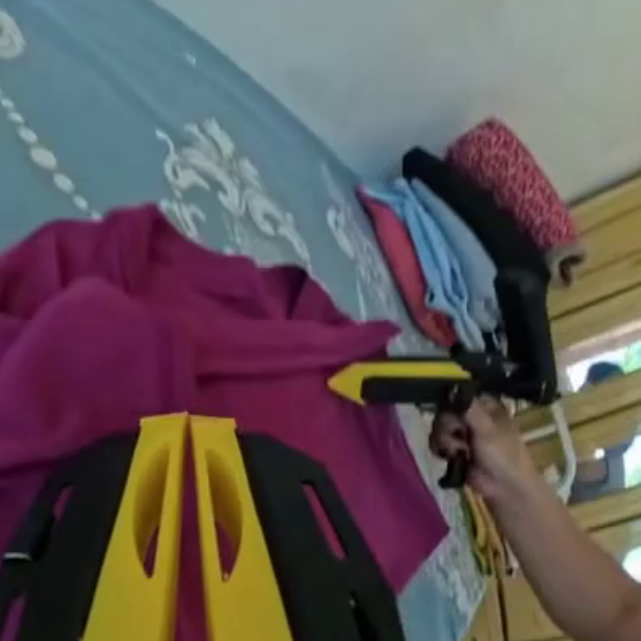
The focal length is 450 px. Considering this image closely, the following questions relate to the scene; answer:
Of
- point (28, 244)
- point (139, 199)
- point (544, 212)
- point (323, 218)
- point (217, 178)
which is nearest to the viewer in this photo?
point (28, 244)

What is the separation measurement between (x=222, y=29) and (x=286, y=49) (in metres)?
0.161

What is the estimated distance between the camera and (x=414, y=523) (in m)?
0.582

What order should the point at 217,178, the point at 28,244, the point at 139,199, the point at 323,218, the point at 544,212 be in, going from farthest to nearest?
1. the point at 544,212
2. the point at 323,218
3. the point at 217,178
4. the point at 139,199
5. the point at 28,244

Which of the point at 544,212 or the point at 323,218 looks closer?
the point at 323,218

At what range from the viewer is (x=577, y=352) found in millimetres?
1942

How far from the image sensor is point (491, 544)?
89.4 centimetres

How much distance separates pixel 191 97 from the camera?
0.636 m

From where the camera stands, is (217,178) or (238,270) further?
(217,178)

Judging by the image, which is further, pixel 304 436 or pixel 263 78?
pixel 263 78

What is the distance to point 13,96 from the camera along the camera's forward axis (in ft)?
1.057

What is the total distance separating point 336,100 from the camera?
1.145 m

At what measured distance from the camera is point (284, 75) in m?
1.017

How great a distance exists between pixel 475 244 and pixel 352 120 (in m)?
0.452

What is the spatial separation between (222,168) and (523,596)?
2.156m

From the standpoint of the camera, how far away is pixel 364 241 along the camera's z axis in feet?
3.659

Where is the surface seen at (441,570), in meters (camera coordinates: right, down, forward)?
(0.218, 0.385, 0.662)

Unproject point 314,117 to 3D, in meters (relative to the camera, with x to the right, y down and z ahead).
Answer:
(0.006, -0.531, 1.170)

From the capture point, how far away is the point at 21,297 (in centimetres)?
22.5

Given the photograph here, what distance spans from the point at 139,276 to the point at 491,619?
231.1cm

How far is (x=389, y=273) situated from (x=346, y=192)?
234 millimetres

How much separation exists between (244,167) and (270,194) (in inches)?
2.39

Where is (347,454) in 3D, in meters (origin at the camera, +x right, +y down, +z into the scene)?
(0.035, 0.152, 0.516)
